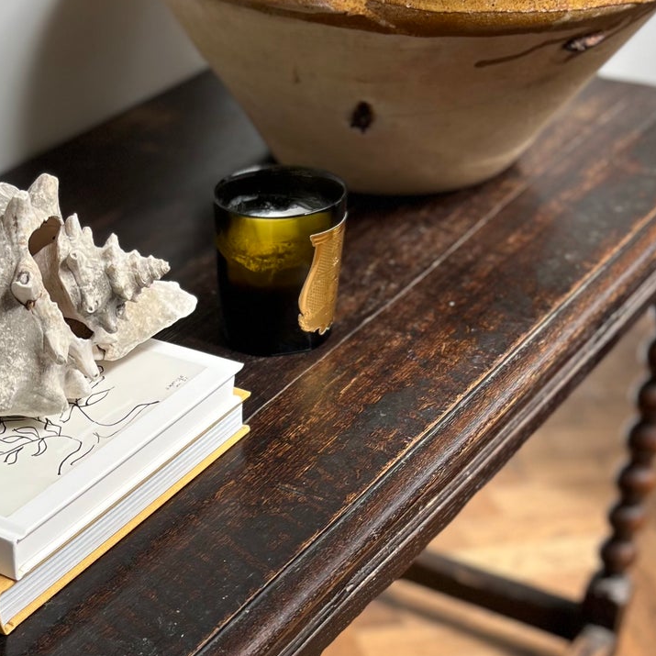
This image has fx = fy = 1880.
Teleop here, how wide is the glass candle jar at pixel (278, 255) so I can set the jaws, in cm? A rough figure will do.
7 centimeters
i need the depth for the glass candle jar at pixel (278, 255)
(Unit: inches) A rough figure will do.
42 inches
